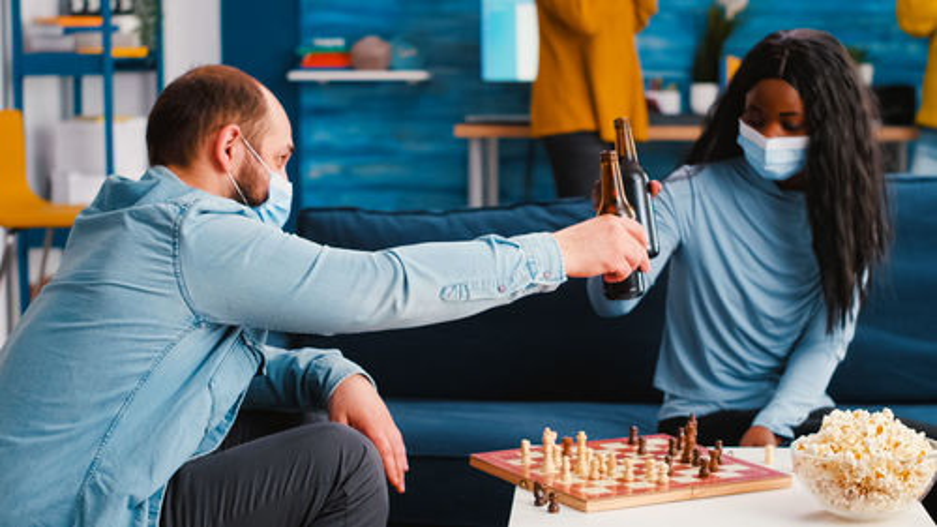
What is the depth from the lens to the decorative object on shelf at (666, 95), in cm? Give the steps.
Edges: (663, 76), (663, 114)
Actual span across the line of sight ≈ 13.3 cm
Span in the image = 114 − 76 = 38 px
Focal length ≈ 1980 px
Distance = focal length × actual span ÷ span in the image = 1980 × 13.3 ÷ 38 = 693.0 cm
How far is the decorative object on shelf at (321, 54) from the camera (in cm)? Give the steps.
Edges: (299, 53), (349, 51)
Actual span across the line of sight ≈ 18.8 cm
Span in the image = √((349 − 299)² + (53 − 51)²) = 50 px
Distance = focal length × actual span ÷ span in the image = 1980 × 18.8 ÷ 50 = 744.5 cm
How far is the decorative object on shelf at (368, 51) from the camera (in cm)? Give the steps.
Edges: (349, 53), (391, 53)
Actual span across the line of sight ≈ 15.5 cm
Span in the image = 391 − 349 = 42 px
Distance = focal length × actual span ÷ span in the image = 1980 × 15.5 ÷ 42 = 730.7 cm
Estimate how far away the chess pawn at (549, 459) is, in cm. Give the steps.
Edges: (550, 444), (550, 475)
Actual span across the line of sight ≈ 4.1 cm
Span in the image = 475 − 444 = 31 px
Distance = focal length × actual span ÷ span in the image = 1980 × 4.1 ÷ 31 = 261.9 cm
